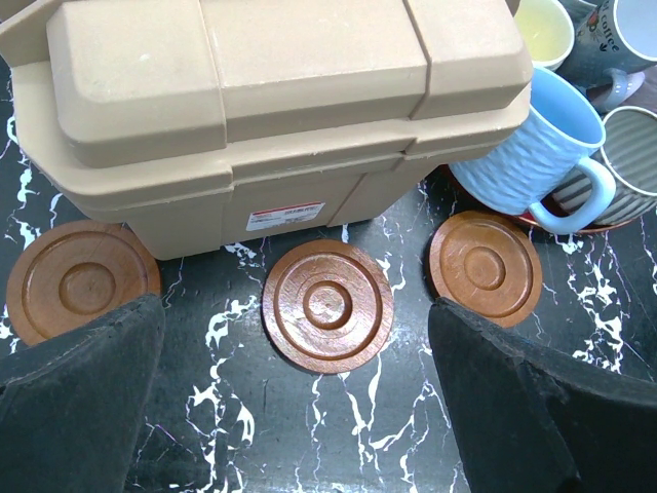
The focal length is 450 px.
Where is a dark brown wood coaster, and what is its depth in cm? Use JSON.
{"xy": [484, 259], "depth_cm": 40.1}
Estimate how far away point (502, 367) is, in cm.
9.6
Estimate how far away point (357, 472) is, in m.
0.337
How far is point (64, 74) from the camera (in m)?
0.159
